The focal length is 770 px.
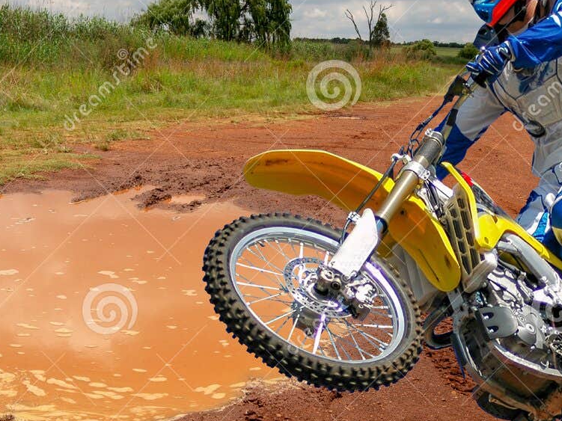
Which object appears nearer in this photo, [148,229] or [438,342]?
[438,342]

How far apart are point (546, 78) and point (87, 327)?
3.49m

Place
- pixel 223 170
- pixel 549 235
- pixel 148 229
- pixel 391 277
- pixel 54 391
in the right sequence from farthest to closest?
pixel 223 170, pixel 148 229, pixel 54 391, pixel 549 235, pixel 391 277

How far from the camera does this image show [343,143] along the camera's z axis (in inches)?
500

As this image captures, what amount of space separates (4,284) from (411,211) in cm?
402

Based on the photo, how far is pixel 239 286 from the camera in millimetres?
3324

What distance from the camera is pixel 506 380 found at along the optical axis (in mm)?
3333

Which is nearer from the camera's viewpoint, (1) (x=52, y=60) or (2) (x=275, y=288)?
(2) (x=275, y=288)

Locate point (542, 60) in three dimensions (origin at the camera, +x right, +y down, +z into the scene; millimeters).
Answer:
(1061, -609, 3245)

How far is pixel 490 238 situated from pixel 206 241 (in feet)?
13.6

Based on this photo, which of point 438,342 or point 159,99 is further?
point 159,99

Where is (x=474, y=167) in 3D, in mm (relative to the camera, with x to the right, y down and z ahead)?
(2738, -605, 11247)

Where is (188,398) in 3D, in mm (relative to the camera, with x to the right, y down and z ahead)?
(-562, 1139, 4635)

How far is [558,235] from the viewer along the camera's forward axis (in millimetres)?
3644

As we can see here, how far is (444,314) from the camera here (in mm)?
3586

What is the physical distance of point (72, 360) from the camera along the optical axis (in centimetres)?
501

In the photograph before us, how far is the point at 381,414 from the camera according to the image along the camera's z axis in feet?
14.6

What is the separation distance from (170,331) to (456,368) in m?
1.98

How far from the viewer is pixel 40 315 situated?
5.61m

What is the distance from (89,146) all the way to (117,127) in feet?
6.90

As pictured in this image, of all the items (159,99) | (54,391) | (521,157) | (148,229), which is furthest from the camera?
(159,99)

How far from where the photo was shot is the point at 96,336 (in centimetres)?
537

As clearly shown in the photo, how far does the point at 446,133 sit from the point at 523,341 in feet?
3.06
